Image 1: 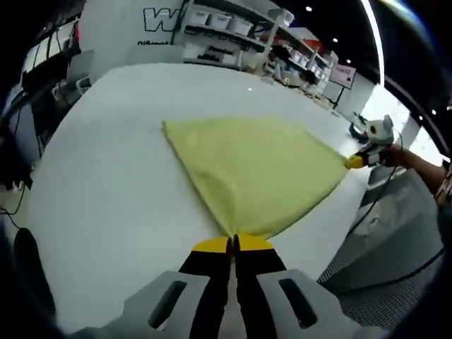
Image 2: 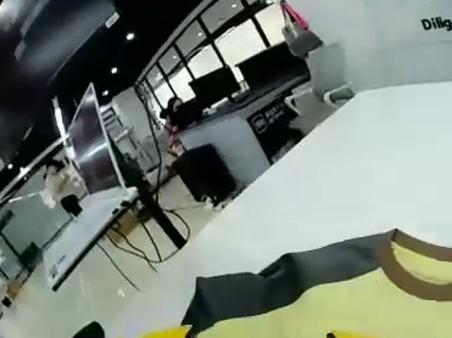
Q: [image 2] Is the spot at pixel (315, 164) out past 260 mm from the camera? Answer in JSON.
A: {"value": true}
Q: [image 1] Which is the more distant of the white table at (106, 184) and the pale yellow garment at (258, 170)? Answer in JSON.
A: {"value": "pale yellow garment"}
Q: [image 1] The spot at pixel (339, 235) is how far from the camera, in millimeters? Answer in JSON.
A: {"value_mm": 156}
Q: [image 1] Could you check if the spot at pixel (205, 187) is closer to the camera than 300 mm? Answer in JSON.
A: {"value": true}
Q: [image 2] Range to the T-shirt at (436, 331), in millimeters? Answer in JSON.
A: {"value_mm": 116}
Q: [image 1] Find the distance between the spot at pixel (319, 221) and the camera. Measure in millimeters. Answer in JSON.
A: {"value_mm": 165}
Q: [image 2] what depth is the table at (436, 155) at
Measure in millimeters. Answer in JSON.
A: {"value_mm": 310}
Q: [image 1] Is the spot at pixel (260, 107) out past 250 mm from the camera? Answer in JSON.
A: {"value": true}
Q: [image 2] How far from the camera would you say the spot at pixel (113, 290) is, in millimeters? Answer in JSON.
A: {"value_mm": 2281}
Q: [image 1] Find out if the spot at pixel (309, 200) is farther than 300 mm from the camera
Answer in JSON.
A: {"value": false}
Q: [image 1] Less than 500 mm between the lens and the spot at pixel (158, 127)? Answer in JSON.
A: {"value": true}
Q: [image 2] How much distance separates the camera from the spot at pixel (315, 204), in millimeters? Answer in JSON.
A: {"value_mm": 367}
